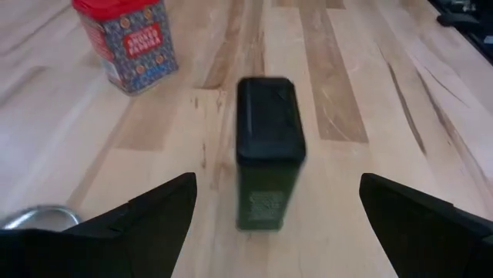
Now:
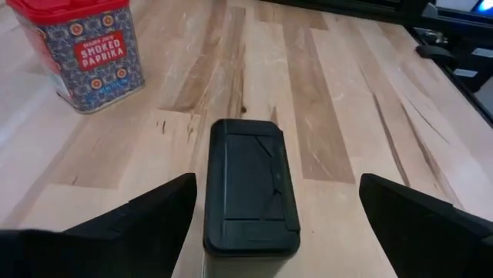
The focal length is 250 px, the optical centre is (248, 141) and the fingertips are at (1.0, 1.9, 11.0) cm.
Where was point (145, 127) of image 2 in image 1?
[182, 103]
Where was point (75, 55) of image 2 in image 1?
[124, 45]
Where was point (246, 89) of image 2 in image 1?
[267, 68]
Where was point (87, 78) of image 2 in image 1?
[133, 64]
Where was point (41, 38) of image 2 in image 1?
[99, 32]
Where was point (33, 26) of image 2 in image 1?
[93, 22]
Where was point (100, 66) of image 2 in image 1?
[143, 53]
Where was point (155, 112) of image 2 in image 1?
[189, 91]
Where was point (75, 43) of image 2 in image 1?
[124, 35]
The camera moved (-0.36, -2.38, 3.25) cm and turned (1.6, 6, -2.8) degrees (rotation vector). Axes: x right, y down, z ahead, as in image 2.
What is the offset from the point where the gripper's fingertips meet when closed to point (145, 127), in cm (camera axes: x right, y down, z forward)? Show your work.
In image 1: (182, 103)
Lens distortion: small
Without the rotation = (182, 103) rotated by (-1.6, -6, 2.8) degrees = (155, 105)
Parallax in y = 105 − 127 = -22 px
Pixels from centre = 105 − 141 = -36 px
Depth = (focal length × move down − pixels from centre × move ahead) ÷ parallax = (250 × (-2.38) − (-36) × 3.25) ÷ (-22) = (-595 − (-117)) ÷ (-22) = -478 ÷ (-22) = 21.7 cm
Right of the camera = (x − centre x) × depth ÷ focal length = (145 − 248) × 21.7 ÷ 250 = -8.9 cm
Down from the camera = (y − centre y) × depth ÷ focal length = (127 − 141) × 21.7 ÷ 250 = -1.2 cm
From the fingertips = (right, down, depth) − fingertips = (-8.9, -1.2, 21.7) − (1.0, 1.9, 11.0) = (-9.9, -3.1, 10.7) cm
If I closed now, would that point be between the fingertips? no
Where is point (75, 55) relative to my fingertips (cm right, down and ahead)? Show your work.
In image 1: (124, 45)
Lens distortion: small
Without the rotation = (124, 45) rotated by (-1.6, -6, 2.8) degrees = (96, 41)
Parallax in x = 96 − 75 = 21 px
Pixels from centre = 96 − 248 = -152 px
Depth = (focal length × move right − pixels from centre × move ahead) ÷ parallax = (250 × (-0.36) − (-152) × 3.25) ÷ 21 = (-90 − (-494)) ÷ 21 = 404 ÷ 21 = 19.2 cm
Right of the camera ≈ -13.5 cm
Down from the camera ≈ -6.6 cm
From the fingertips = (right, down, depth) − fingertips = (-13.5, -6.6, 19.2) − (1.0, 1.9, 11.0) = (-14.5, -8.5, 8.2) cm
If I closed now, would that point be between the fingertips? no
